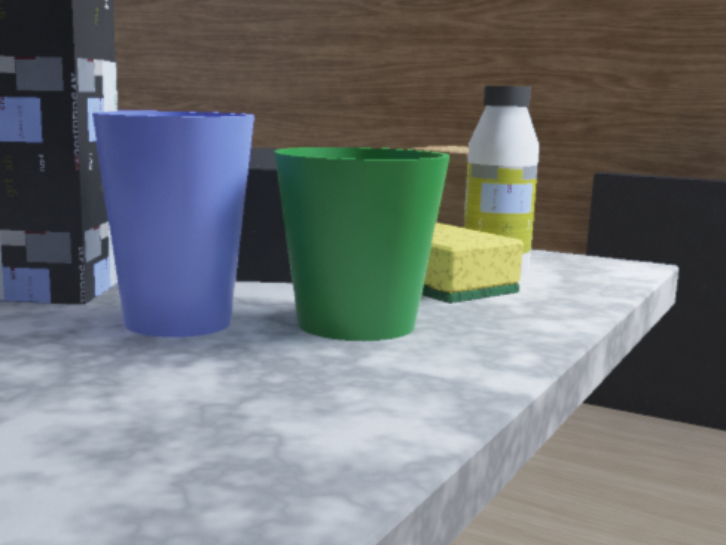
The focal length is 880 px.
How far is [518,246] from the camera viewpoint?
537 mm

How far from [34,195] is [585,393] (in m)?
0.307

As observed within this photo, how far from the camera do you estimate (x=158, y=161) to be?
0.398 meters

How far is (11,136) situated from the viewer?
1.523 ft

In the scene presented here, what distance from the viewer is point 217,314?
43.4 cm

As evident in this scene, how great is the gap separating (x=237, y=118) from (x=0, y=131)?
0.472 feet

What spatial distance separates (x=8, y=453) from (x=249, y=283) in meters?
0.274

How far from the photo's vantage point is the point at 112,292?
0.513m

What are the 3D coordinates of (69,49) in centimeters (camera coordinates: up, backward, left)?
(11.5, -45.4, 15.2)

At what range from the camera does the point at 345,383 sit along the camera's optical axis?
0.366 metres

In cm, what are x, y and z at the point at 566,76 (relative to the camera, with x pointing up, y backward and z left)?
(62.2, -285.3, -64.5)

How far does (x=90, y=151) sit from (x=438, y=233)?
8.51 inches

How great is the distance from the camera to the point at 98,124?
16.07 inches

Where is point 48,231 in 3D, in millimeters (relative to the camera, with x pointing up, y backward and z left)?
(22, -474, 171)

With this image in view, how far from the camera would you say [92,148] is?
1.593ft

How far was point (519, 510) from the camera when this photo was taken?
2010 millimetres
